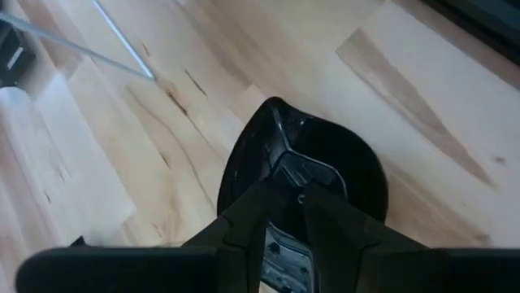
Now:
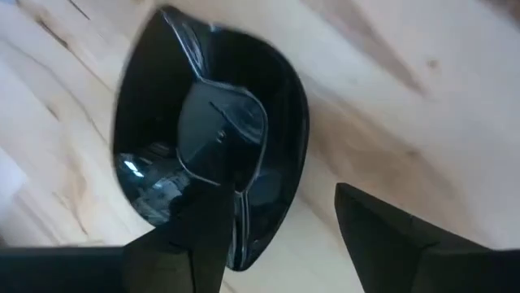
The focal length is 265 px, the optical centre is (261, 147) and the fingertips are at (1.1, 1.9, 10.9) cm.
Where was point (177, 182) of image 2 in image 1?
[273, 236]
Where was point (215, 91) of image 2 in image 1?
[302, 161]
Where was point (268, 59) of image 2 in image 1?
[353, 146]
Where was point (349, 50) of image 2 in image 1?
[422, 141]
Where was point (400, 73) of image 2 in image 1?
[469, 165]
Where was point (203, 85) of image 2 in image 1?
[293, 155]
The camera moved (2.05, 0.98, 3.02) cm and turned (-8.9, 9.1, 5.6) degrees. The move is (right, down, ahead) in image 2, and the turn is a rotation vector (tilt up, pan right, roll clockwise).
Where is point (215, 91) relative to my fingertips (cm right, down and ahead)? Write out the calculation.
Match in image 1: (302, 161)
Lens distortion: small
With the camera's turn undone = (302, 161) rotated by (8.9, -9.1, -5.6) degrees = (259, 118)
Shift in x = 259 − 215 = 44 px
Pixels from centre = 259 − 261 = -2 px
Depth = (focal length × move right − pixels from centre × move ahead) ÷ shift = (265 × 2.05 − (-2) × 3.02) ÷ 44 = (543.25 − (-6.04)) ÷ 44 = 549.29 ÷ 44 = 12.5 cm
Right of the camera = (x − centre x) × depth ÷ focal length = (215 − 261) × 12.5 ÷ 265 = -2.2 cm
Down from the camera = (y − centre y) × depth ÷ focal length = (91 − 147) × 12.5 ÷ 265 = -2.6 cm
Offset = (right, down, depth) − fingertips = (-2.2, -2.6, 12.5) − (1.1, 1.9, 10.9) = (-3.3, -4.5, 1.6) cm
Between the fingers? no
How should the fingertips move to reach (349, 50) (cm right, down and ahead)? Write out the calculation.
Match in image 1: (422, 141)
Lens distortion: small
With the camera's turn undone = (422, 141) rotated by (8.9, -9.1, -5.6) degrees = (368, 88)
Shift in y = 88 − 50 = 38 px
Pixels from centre = 88 − 147 = -59 px
Depth = (focal length × move down − pixels from centre × move ahead) ÷ shift = (265 × 0.98 − (-59) × 3.02) ÷ 38 = (259.7 − (-178.18)) ÷ 38 = 437.88 ÷ 38 = 11.5 cm
Right of the camera = (x − centre x) × depth ÷ focal length = (349 − 261) × 11.5 ÷ 265 = 3.8 cm
Down from the camera = (y − centre y) × depth ÷ focal length = (50 − 147) × 11.5 ÷ 265 = -4.2 cm
Offset = (right, down, depth) − fingertips = (3.8, -4.2, 11.5) − (1.1, 1.9, 10.9) = (2.7, -6.1, 0.6) cm
Between the fingers? no
